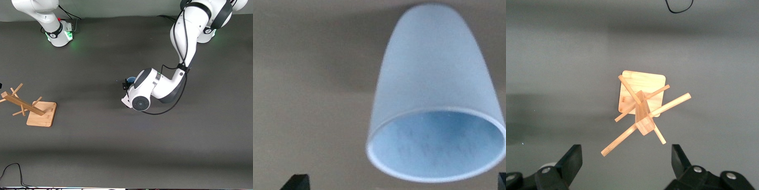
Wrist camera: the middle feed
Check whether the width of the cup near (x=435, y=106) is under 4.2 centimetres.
No
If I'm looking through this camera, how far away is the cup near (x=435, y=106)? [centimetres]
15.8
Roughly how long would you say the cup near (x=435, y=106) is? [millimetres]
115
